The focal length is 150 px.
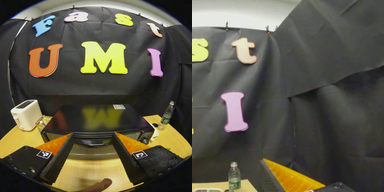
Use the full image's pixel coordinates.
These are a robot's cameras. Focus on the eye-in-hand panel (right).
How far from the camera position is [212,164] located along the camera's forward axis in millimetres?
754

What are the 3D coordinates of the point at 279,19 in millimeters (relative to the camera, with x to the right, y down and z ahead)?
(2, -950, 1445)

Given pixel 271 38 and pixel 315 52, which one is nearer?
pixel 315 52

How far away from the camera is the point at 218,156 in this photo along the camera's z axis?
79.2 cm

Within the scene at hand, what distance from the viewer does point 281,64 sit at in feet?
3.917

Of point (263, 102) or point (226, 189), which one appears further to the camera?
point (263, 102)

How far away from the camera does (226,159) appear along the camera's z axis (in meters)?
0.816

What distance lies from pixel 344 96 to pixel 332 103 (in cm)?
9.6

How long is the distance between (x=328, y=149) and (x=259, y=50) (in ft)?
3.196

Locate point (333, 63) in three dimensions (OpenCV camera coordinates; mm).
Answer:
(273, -195, 767)

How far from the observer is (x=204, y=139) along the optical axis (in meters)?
0.770

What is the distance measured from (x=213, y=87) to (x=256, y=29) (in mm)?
765

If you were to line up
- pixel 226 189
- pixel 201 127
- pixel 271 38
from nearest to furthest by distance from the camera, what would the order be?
pixel 226 189 → pixel 201 127 → pixel 271 38

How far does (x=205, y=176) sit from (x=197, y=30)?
131.6cm

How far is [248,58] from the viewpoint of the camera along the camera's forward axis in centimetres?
108.8

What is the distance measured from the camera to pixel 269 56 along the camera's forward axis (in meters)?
1.178

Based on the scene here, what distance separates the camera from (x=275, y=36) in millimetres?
1240

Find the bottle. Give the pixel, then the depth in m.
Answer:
(234, 179), 0.559 m
